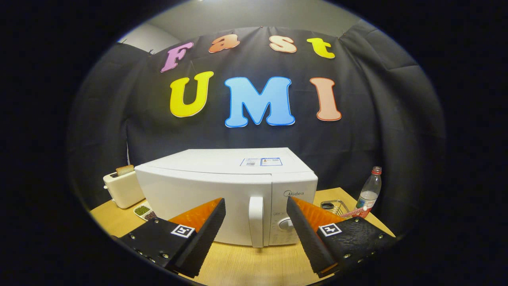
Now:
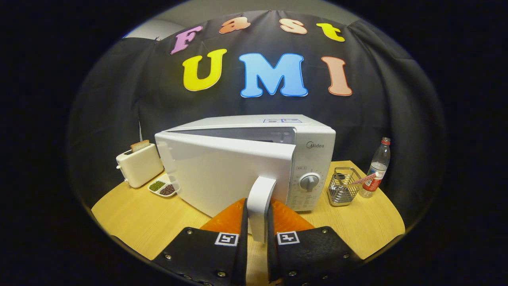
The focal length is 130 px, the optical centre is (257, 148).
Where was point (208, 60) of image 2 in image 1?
[195, 84]
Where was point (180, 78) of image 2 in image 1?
[167, 102]
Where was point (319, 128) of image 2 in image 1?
[299, 175]
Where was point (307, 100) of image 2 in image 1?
[294, 129]
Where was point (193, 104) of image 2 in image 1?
[179, 130]
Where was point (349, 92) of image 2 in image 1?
[338, 116]
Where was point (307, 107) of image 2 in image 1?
[294, 137]
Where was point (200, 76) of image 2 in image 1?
[186, 101]
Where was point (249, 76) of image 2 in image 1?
[234, 104]
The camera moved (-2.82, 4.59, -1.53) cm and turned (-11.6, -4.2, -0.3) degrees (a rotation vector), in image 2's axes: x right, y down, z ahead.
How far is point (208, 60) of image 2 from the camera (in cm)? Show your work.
Same point in image 1: (195, 84)
Lens distortion: too large to triangulate
Depth ≈ 55.7 cm
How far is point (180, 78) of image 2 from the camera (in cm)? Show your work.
Same point in image 1: (167, 102)
Lens distortion: too large to triangulate
Depth ≈ 59.7 cm
